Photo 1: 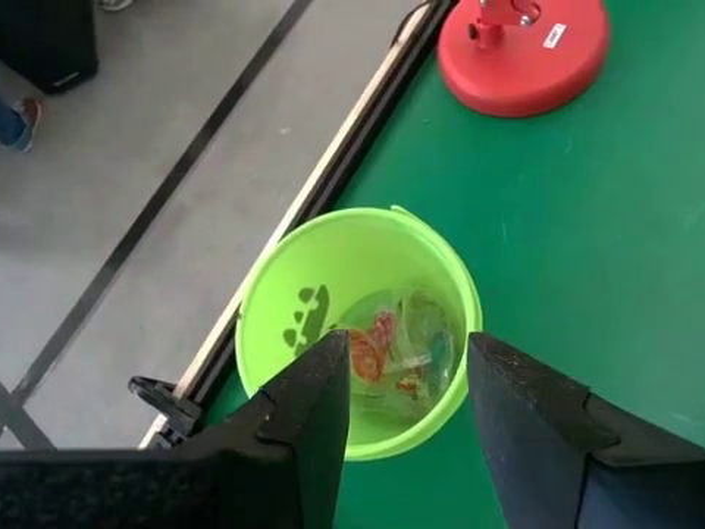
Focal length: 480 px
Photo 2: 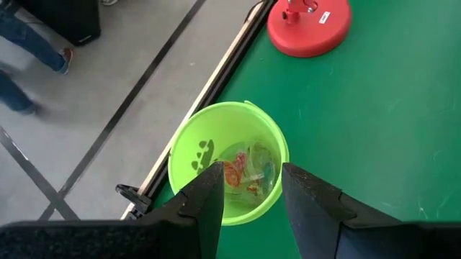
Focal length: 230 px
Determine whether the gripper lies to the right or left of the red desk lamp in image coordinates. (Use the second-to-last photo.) Left.
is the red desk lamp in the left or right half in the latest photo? Right.
